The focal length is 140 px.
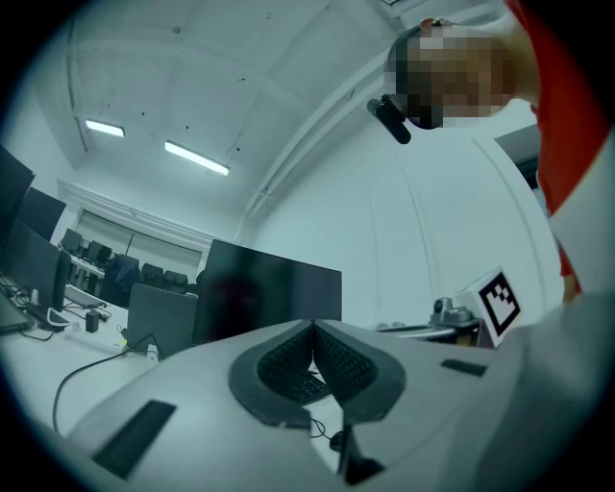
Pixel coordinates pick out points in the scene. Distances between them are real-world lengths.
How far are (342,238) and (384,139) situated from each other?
3.239 ft

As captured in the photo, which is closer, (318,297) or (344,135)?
(318,297)

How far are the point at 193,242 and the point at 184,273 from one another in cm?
80.9

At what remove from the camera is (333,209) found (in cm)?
132.0

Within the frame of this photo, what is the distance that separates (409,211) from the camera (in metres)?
0.738

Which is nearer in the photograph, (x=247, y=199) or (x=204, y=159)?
(x=204, y=159)

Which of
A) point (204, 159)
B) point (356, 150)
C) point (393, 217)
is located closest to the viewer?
point (393, 217)

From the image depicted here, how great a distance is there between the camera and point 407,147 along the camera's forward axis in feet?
2.726

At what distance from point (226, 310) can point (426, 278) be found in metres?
0.855

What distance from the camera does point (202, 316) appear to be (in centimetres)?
36.2

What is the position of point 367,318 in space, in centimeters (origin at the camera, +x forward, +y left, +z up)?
(75.6, -34.9, -42.6)

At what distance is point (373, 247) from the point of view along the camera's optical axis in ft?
2.884

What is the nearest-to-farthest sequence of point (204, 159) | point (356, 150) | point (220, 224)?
point (356, 150), point (204, 159), point (220, 224)

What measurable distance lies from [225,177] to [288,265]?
3.075 metres

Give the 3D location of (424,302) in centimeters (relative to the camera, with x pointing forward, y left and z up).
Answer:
(55.0, -55.1, -26.9)

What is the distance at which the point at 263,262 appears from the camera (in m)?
0.528

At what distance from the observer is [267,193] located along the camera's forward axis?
8.425ft

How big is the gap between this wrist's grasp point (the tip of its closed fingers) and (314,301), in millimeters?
524

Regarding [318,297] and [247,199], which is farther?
[247,199]

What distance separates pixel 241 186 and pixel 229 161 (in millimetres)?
618

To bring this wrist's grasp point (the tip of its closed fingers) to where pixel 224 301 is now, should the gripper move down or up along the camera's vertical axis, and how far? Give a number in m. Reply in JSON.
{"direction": "down", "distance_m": 0.127}

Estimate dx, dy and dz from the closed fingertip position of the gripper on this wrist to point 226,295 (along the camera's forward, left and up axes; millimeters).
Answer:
(313, 273, -110)

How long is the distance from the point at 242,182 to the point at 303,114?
182.4 cm

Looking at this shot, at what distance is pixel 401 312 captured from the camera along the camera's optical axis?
0.621 m

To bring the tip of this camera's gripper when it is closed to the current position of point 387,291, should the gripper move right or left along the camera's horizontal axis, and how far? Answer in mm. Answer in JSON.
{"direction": "right", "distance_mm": 432}

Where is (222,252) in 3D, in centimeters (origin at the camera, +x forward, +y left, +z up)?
(45.7, 29.4, -2.3)

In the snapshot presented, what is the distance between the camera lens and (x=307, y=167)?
7.165 feet
